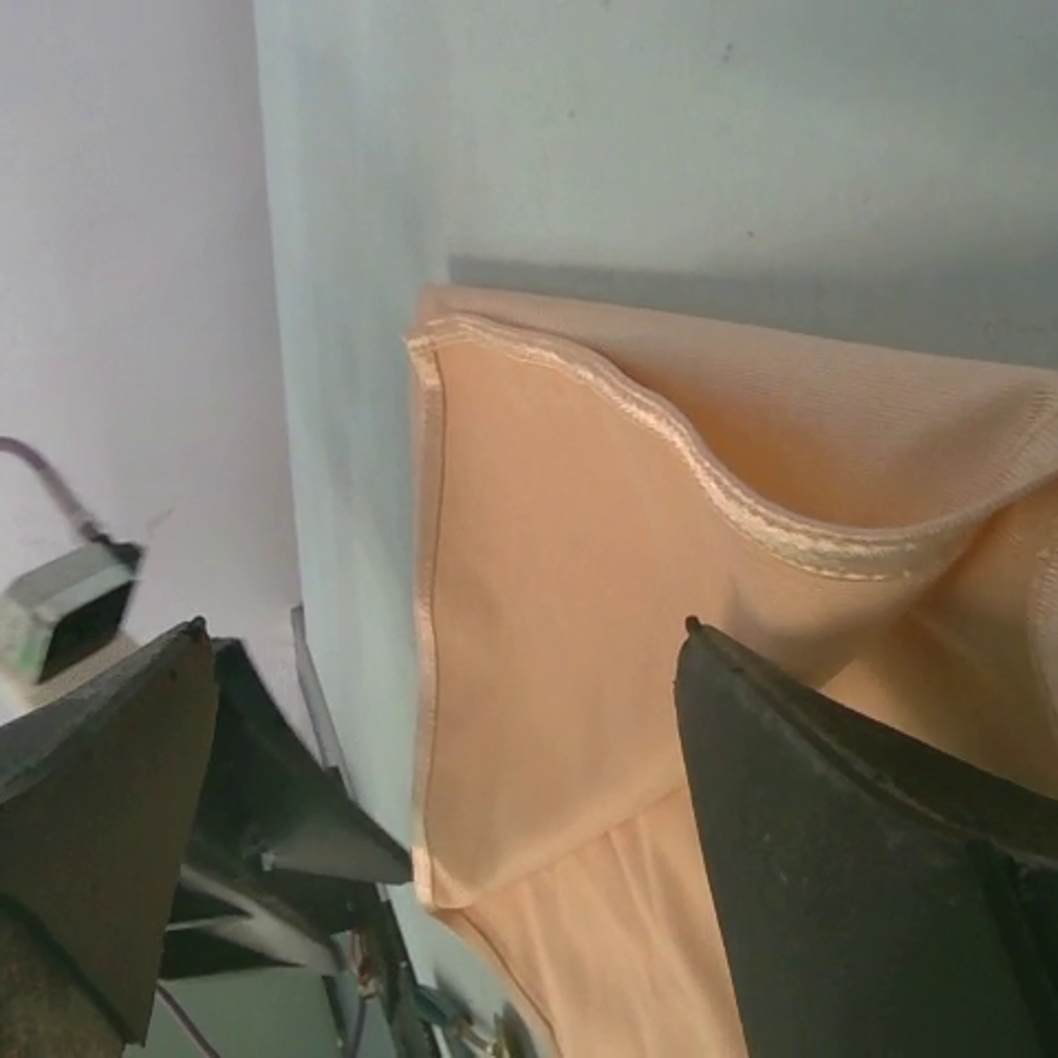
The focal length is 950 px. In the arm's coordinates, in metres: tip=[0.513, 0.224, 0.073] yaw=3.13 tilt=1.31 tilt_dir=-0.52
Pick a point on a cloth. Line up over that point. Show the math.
Cloth: at (979, 541)
Spot straight below the gripper: (710, 597)
Error right in the picture ≈ 0.053 m
Error up in the picture ≈ 0.033 m
Picture right, in the arm's axes = (cos(yaw), sin(yaw)) = (cos(3.13), sin(3.13)) = (-1.000, 0.012)
Picture up, in the arm's axes = (-sin(yaw), cos(yaw)) = (-0.012, -1.000)
Move = error right · picture right + error up · picture up = 0.053 · (-1.000, 0.012) + 0.033 · (-0.012, -1.000) = (-0.053, -0.032) m
Target = tip + move = (0.513, 0.224) + (-0.053, -0.032) = (0.460, 0.192) m
Length of the move = √((-0.053)² + (-0.032)²) = 0.062 m
Lined up to begin with (within 0.02 m)? 0.062 ≥ 0.02, so no
